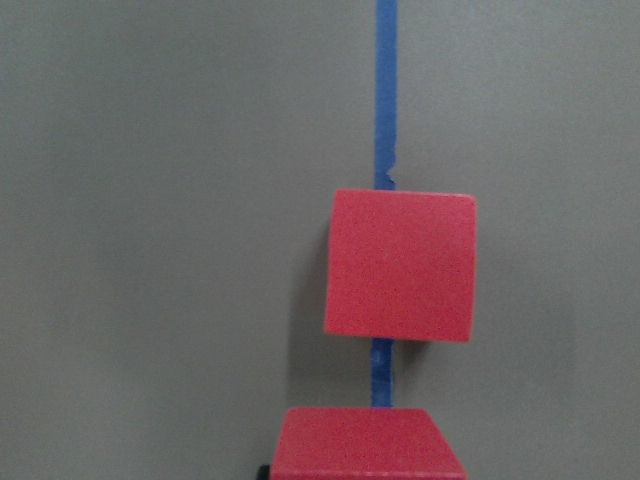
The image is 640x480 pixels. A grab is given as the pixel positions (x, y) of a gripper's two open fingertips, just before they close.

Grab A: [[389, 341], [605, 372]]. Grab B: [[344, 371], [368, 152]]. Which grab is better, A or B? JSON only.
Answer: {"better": "B", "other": "finger_hits_object"}

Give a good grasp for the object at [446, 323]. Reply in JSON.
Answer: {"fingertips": [[304, 260], [481, 266]]}

